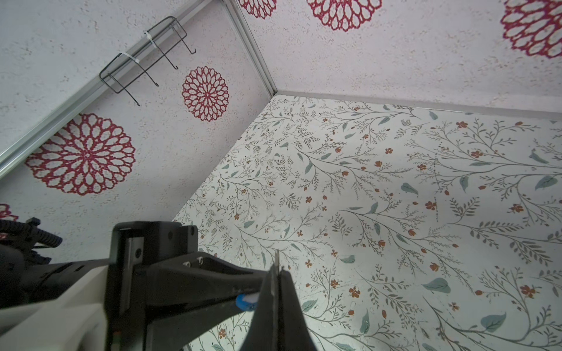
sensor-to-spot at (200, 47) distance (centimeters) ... 64.0
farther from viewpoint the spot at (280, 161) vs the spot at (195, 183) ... spot at (195, 183)
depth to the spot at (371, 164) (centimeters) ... 45.4
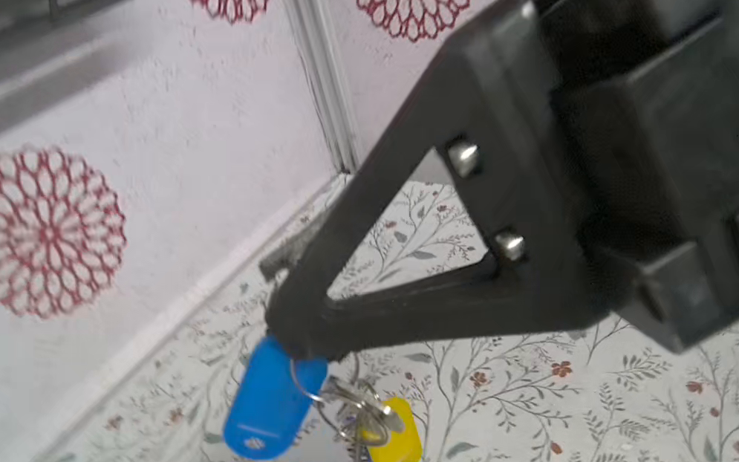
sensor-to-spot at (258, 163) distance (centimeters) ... 77.5
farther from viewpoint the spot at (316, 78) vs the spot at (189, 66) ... spot at (316, 78)
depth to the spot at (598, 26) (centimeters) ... 8.9
